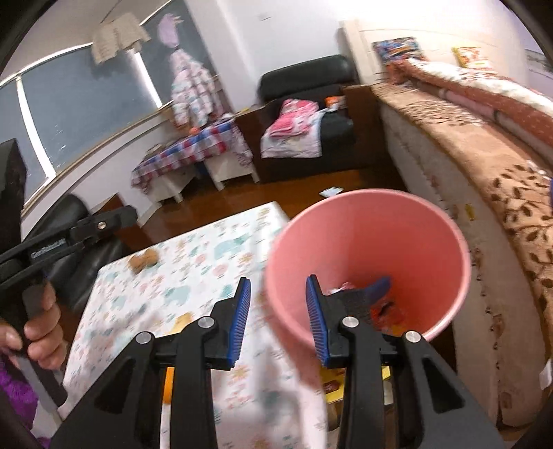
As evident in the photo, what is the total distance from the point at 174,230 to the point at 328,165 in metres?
1.256

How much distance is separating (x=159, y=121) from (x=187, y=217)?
142.7 centimetres

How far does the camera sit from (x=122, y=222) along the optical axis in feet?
0.478

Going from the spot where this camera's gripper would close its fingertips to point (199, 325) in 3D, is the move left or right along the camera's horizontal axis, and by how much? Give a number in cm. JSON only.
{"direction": "left", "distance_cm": 3.1}

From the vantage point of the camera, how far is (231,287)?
27.8 centimetres

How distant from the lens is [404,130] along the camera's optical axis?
0.705 meters

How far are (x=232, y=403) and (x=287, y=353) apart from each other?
3.14 inches

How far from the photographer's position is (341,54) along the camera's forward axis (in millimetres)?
1300

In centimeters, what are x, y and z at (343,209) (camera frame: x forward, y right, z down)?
(28.9, 9.3, -2.6)

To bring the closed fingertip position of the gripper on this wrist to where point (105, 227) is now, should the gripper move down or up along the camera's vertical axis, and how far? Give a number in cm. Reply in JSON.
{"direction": "up", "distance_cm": 3.7}

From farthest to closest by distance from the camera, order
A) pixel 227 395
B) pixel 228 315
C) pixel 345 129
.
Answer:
pixel 345 129, pixel 227 395, pixel 228 315

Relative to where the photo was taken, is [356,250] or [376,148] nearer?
[356,250]

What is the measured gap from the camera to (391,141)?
0.994 meters

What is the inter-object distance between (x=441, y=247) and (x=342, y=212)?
0.146 metres

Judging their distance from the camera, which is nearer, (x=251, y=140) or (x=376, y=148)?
(x=376, y=148)

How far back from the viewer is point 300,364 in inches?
6.94

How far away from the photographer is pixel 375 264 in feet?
1.087

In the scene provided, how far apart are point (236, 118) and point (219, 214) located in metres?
0.679

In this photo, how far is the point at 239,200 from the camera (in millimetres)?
1522

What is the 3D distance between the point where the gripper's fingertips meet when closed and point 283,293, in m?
0.098

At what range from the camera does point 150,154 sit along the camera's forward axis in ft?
5.970

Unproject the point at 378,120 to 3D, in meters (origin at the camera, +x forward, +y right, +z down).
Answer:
(1.030, 0.592, -0.629)

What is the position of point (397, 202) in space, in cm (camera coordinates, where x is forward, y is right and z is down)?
(25.2, 16.0, -3.4)

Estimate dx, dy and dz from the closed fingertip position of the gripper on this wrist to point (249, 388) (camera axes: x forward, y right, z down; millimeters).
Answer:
(33, -28, 118)

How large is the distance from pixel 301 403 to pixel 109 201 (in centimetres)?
130.4

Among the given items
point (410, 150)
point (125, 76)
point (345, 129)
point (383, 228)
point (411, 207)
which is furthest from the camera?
point (125, 76)

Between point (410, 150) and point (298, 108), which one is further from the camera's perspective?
point (298, 108)
